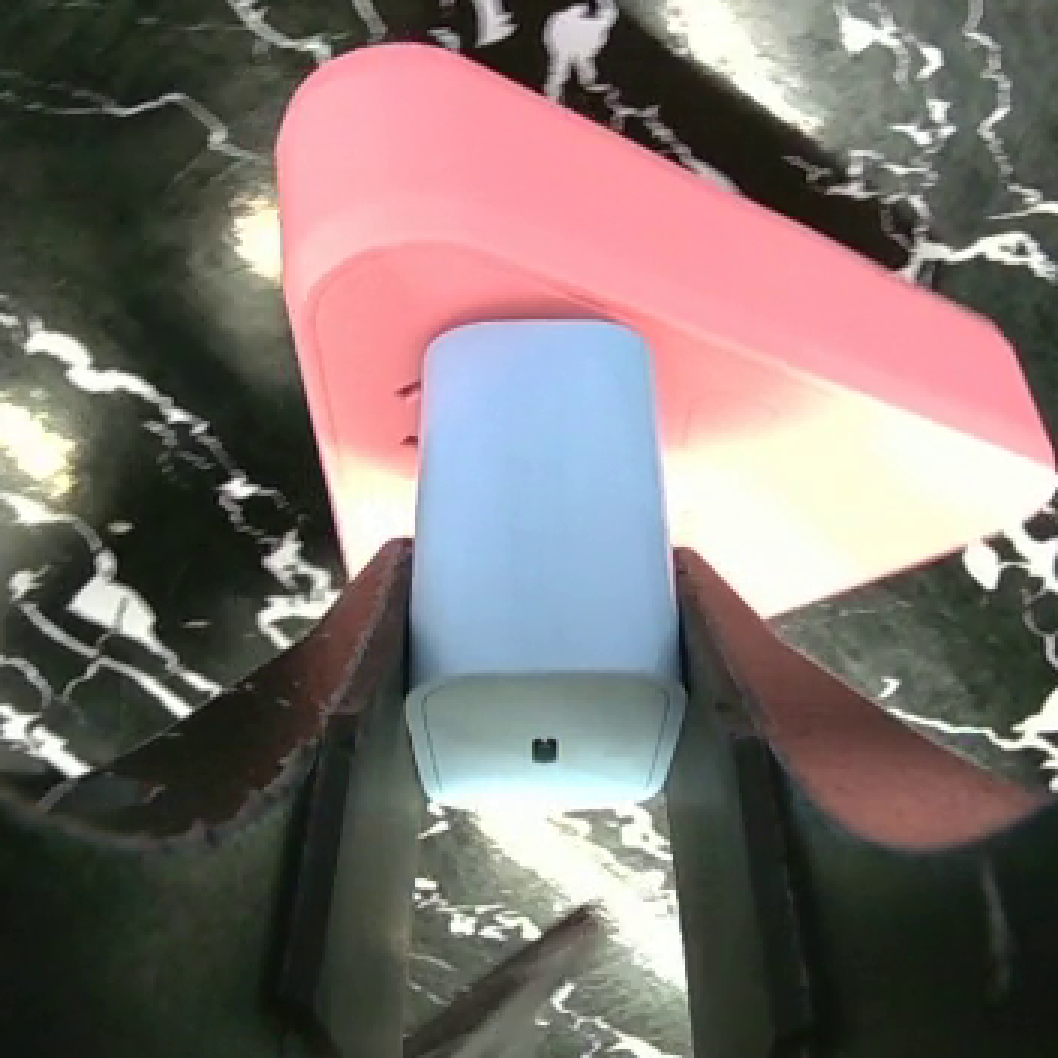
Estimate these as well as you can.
Horizontally in the photo, is the path from the pink triangular socket block @ (788, 365) to the light-blue plug to the right or to the left?
Answer: Left
For grasp planning: is the width of the light-blue plug more than 40 millimetres? Yes or no?
Answer: No
